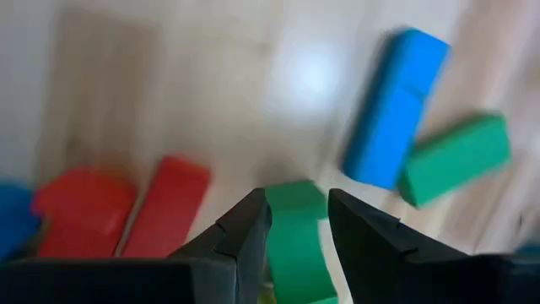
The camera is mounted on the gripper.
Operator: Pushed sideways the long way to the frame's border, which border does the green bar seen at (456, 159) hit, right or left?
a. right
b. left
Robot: b. left
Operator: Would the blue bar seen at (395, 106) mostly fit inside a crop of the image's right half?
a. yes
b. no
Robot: a. yes
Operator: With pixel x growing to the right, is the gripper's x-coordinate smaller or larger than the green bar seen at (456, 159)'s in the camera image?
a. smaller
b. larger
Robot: a. smaller
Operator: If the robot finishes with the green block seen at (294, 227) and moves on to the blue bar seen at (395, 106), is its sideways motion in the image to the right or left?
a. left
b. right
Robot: b. right
